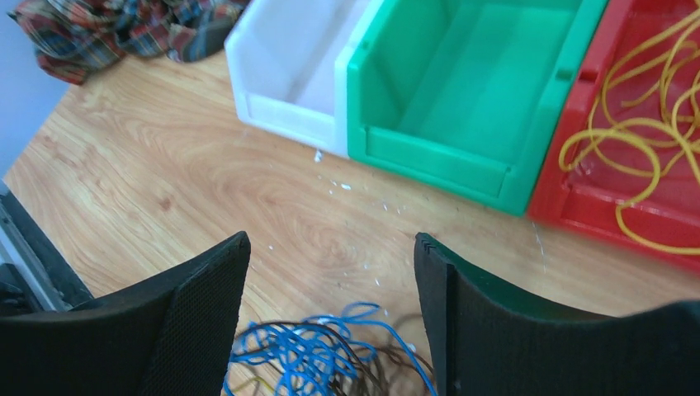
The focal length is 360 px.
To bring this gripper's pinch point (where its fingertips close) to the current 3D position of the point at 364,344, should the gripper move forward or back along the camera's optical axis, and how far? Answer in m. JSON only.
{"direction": "forward", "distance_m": 0.084}

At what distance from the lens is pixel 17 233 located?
46.3cm

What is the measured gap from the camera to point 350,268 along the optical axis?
0.26m

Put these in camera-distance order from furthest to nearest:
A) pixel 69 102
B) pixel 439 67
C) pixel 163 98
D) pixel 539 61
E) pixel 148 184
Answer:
pixel 69 102 > pixel 163 98 > pixel 148 184 > pixel 439 67 > pixel 539 61

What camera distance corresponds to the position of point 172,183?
367 millimetres

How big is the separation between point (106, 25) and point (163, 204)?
0.27 meters

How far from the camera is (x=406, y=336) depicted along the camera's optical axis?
226 mm

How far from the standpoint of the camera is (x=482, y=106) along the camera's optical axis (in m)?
0.26

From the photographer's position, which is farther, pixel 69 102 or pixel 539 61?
pixel 69 102

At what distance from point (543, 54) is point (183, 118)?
357mm

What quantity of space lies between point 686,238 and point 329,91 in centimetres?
26.2

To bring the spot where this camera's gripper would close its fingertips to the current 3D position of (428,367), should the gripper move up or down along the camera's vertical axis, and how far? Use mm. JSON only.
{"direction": "down", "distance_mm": 85}

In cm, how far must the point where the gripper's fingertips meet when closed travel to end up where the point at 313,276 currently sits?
12.6

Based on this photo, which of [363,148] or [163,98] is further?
[163,98]

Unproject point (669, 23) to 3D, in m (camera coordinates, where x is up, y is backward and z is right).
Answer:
(0.108, -0.221, 0.202)

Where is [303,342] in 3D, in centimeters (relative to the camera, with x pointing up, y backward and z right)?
(-10.3, -24.7, -3.0)

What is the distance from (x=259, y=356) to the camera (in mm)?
260

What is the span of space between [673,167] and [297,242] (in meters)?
0.24

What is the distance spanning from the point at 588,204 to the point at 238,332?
0.816ft

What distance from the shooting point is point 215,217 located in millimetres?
326

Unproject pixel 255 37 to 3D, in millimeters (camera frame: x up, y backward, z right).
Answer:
(129, -288, -74)

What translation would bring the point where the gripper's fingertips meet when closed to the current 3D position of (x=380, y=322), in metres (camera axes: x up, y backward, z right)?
(-0.064, -0.086, 0.028)

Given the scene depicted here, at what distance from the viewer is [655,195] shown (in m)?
0.20

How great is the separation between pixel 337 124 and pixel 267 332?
0.16 m

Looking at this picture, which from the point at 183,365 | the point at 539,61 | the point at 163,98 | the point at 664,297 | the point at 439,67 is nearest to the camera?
the point at 183,365

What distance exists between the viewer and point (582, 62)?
0.539 feet

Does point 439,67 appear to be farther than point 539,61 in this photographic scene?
Yes
